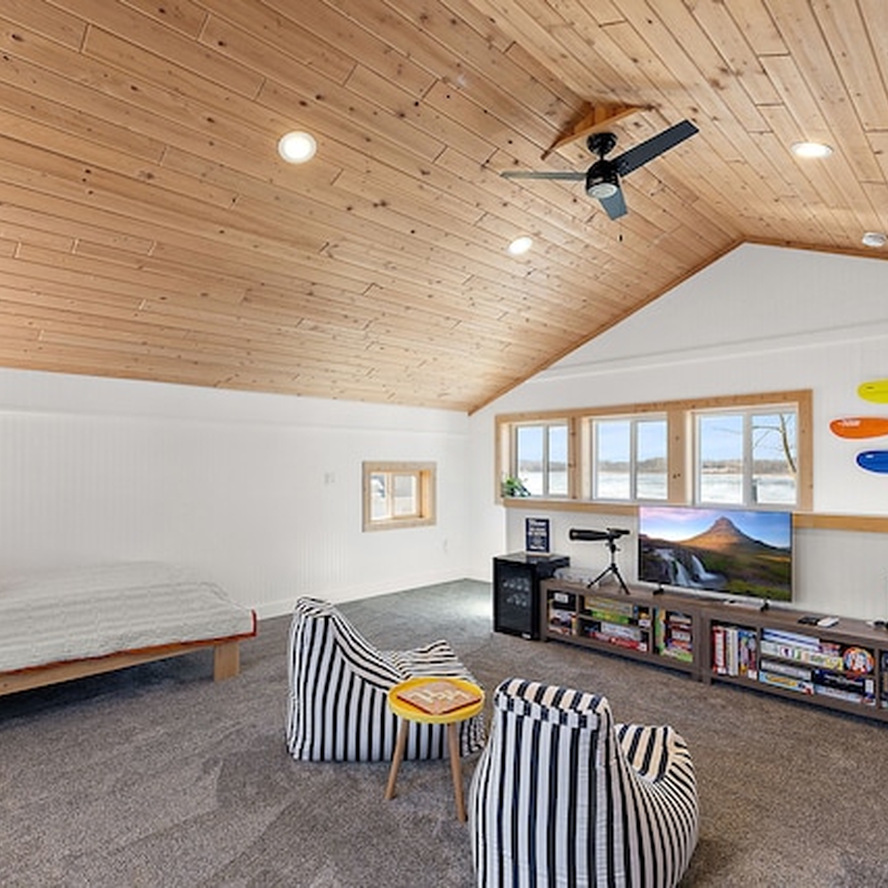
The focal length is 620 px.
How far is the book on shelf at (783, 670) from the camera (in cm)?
384.1
